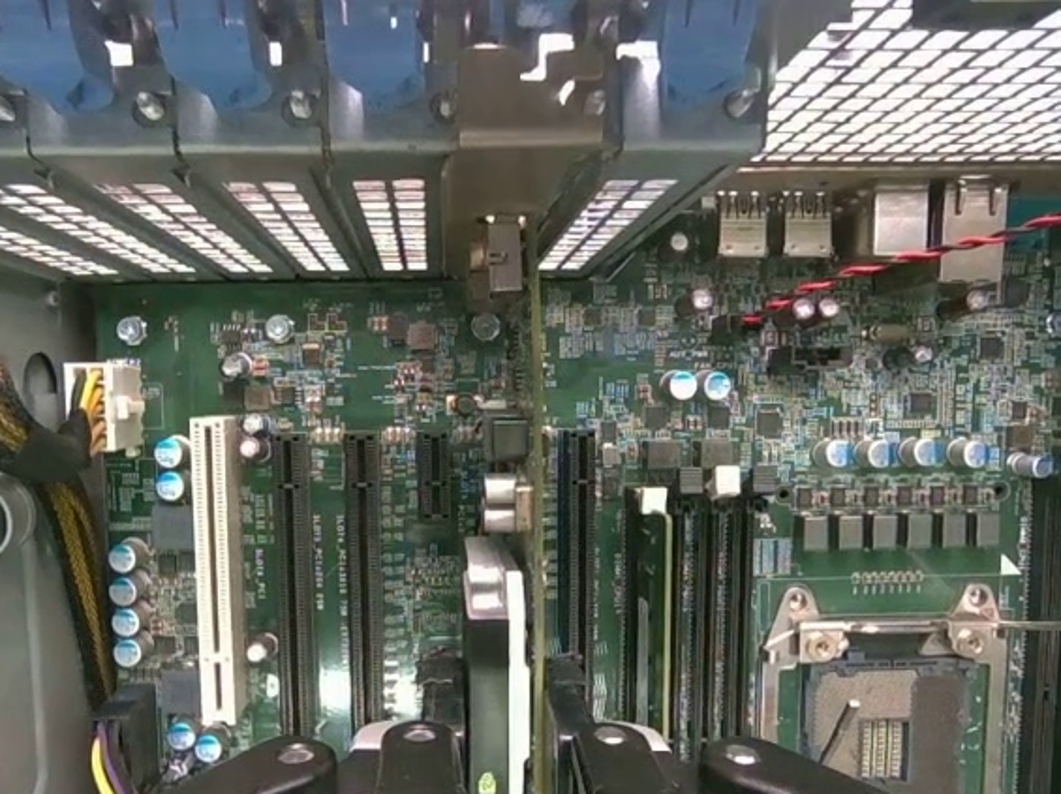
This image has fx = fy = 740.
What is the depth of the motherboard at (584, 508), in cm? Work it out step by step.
Physical size: about 27.8 cm
Edge pixels: (106, 475), (1037, 540)
Apparent size = sqrt((1037 - 106)^2 + (540 - 475)^2) = 933 px
Distance from the camera = focal length * physical size / apparent size = 740 * 27.8 / 933 = 22.0 cm
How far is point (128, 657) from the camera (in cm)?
20.9
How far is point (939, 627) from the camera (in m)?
0.22
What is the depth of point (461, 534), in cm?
21.6
